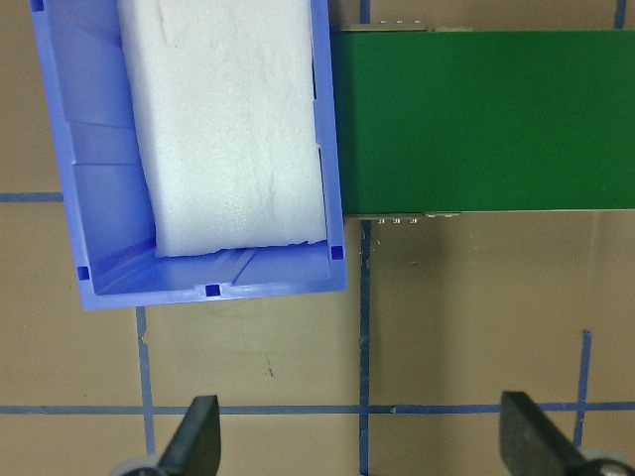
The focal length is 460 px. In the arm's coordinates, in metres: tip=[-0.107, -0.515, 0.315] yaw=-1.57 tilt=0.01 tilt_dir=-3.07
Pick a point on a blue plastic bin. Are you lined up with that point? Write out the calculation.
Blue plastic bin: at (106, 202)
Where the gripper would land: (338, 287)
Error right in the image ≈ -0.183 m
Error up in the image ≈ 0.064 m
Image right, in the arm's axes = (cos(yaw), sin(yaw)) = (cos(-1.57), sin(-1.57)) = (0.001, -1.000)
Image up, in the arm's axes = (-sin(yaw), cos(yaw)) = (1.000, 0.001)
Move = error right × image right + error up × image up = -0.183 × (0.001, -1.000) + 0.064 × (1.000, 0.001) = (0.064, 0.183) m
Target = tip + move = (-0.107, -0.515) + (0.064, 0.183) = (-0.043, -0.332) m
Distance to move = √(0.064² + 0.183²) = 0.194 m
Lined up (within 0.02 m)? 0.194 ≥ 0.02, so no
